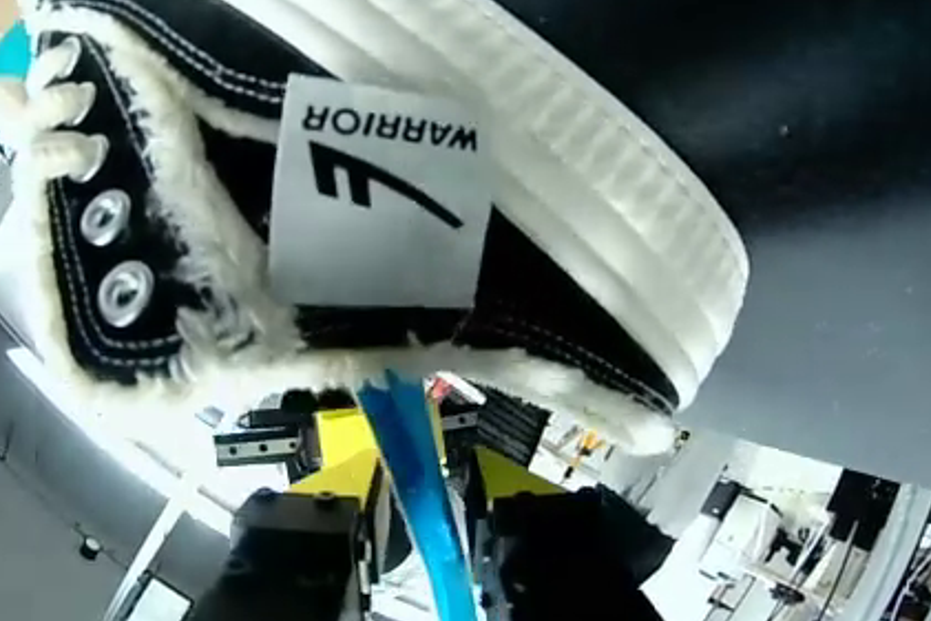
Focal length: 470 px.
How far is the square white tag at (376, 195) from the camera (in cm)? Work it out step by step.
Real size ≈ 3.8 cm
Edge pixels: (275, 187), (489, 205)
Apparent size = sqrt((489 - 275)^2 + (205 - 187)^2) = 215 px
Distance from the camera = focal length * real size / apparent size = 470 * 3.8 / 215 = 8.3 cm
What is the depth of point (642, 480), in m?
1.285
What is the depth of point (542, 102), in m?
0.084
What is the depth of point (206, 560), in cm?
253.7
